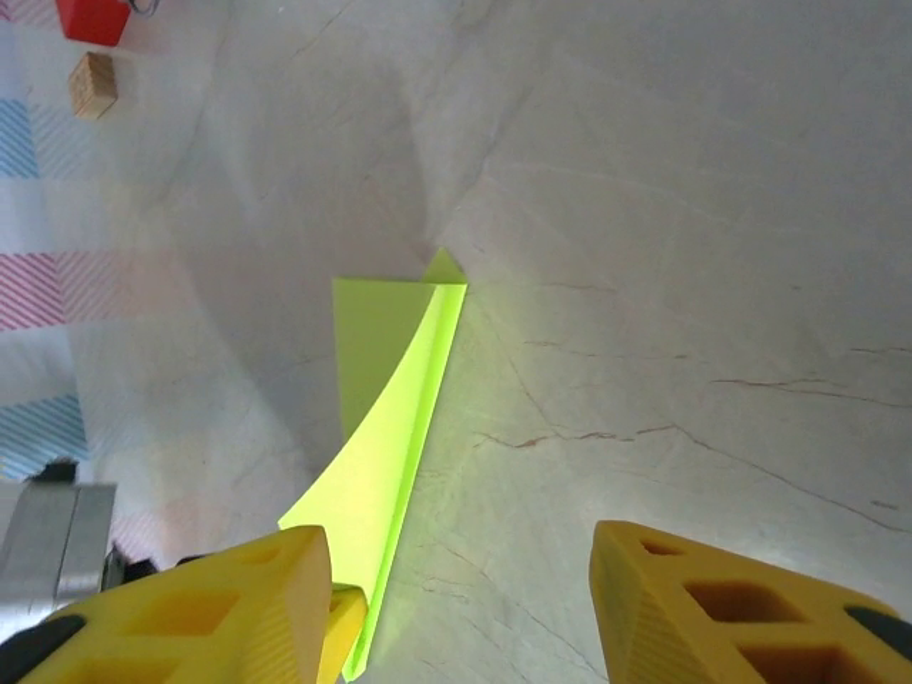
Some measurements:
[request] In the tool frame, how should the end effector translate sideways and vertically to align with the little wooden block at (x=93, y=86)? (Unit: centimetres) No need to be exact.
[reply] 25 cm left, 6 cm up
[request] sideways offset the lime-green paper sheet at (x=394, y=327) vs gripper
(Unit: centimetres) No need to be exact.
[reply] 2 cm left
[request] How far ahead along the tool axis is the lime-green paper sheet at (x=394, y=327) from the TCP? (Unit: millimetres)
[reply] approximately 122 mm
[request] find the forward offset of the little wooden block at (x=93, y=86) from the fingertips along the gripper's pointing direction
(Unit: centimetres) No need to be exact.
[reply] approximately 35 cm
